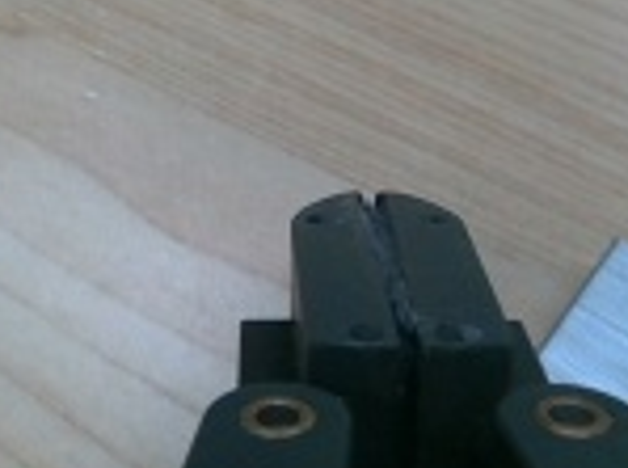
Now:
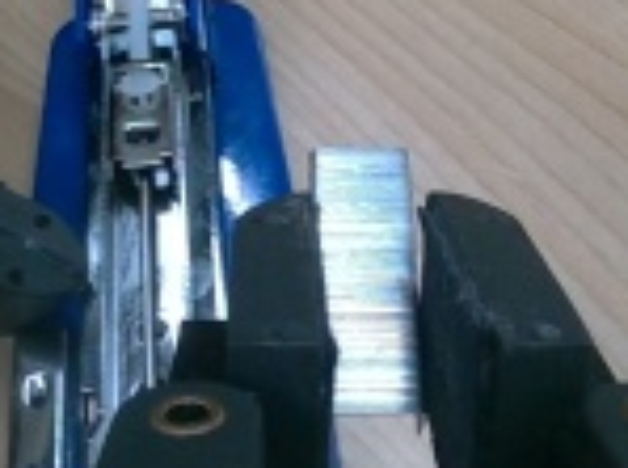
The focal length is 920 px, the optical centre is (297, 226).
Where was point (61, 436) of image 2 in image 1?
out of view
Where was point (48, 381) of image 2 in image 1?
out of view
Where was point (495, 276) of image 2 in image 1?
on the gripper
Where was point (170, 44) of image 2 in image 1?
out of view
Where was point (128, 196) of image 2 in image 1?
out of view
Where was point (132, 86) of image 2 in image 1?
out of view
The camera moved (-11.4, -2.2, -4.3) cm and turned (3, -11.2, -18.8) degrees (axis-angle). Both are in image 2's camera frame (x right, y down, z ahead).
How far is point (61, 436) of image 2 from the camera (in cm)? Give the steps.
Same point in image 1: out of view, so can't triangulate
Estimated depth ≈ 15.4 cm
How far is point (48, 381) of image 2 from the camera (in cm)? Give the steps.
Same point in image 1: out of view, so can't triangulate
Estimated depth ≈ 15.9 cm
